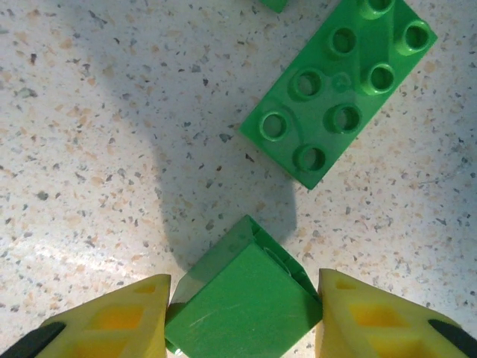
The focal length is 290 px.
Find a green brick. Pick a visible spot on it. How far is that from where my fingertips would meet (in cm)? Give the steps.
Where the fingertips would meet: pixel (243, 290), depth ≈ 9.3 cm
Green brick: pixel (371, 41), depth ≈ 8.9 cm
Forward = object depth − fingertip depth = 8.9 − 9.3 = -0.4 cm
Right of the fingertips ≈ 3.9 cm
Down from the fingertips ≈ -7.8 cm
Straight-line distance = √(forward² + right² + down²) = √((-0.4)² + 3.9² + (-7.8)²) = 8.7 cm
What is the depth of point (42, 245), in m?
0.110
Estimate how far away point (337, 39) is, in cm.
8.9
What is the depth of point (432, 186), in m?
0.119
